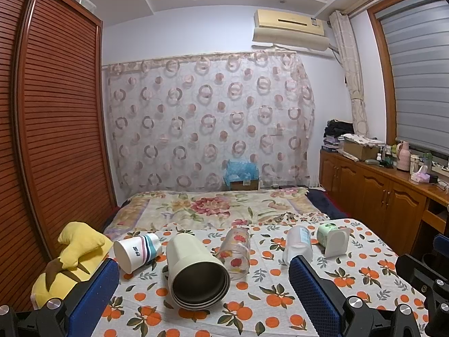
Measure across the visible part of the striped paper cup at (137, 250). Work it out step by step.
Actual span ~ 6.1 cm
Edges: (133, 236), (142, 266)
Apparent span = sqrt((142 - 133)**2 + (266 - 236)**2) = 31 px
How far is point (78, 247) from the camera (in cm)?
55.2
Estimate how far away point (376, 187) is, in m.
1.235
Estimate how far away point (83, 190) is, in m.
1.027
